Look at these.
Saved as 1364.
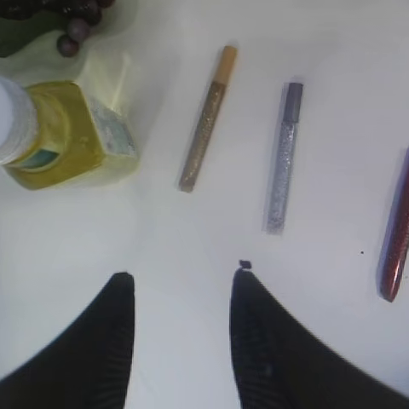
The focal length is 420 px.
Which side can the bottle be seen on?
left
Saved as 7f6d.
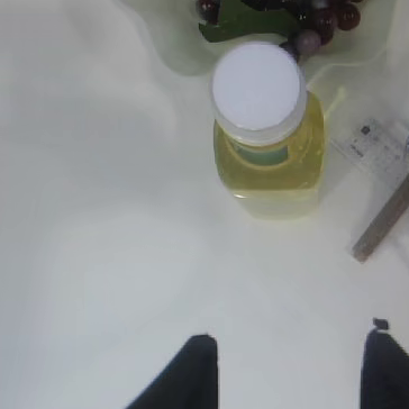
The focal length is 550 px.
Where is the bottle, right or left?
right
